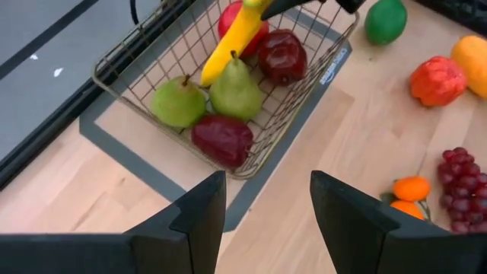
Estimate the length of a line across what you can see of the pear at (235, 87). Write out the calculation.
Actual size ~ 7.1 cm
Edges: (218, 77), (262, 103)
Size in the image = sqrt((262 - 218)**2 + (103 - 77)**2) = 51 px
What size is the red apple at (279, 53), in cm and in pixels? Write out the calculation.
Actual size ~ 8.3 cm
Edges: (269, 32), (293, 81)
Size in the image = sqrt((293 - 269)**2 + (81 - 32)**2) = 55 px
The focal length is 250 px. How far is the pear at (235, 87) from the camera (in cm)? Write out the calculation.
Depth = focal length * actual size / size in the image = 250 * 7.1 / 51 = 34.8 cm
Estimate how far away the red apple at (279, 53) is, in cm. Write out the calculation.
Depth = focal length * actual size / size in the image = 250 * 8.3 / 55 = 37.7 cm
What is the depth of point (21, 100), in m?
1.277
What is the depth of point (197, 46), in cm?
43.4
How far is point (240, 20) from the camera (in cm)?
28.0
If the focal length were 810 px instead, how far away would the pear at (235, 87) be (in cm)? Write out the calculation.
Depth = focal length * actual size / size in the image = 810 * 7.1 / 51 = 112.8 cm
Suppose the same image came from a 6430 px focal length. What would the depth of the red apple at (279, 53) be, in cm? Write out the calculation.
Depth = focal length * actual size / size in the image = 6430 * 8.3 / 55 = 970.3 cm
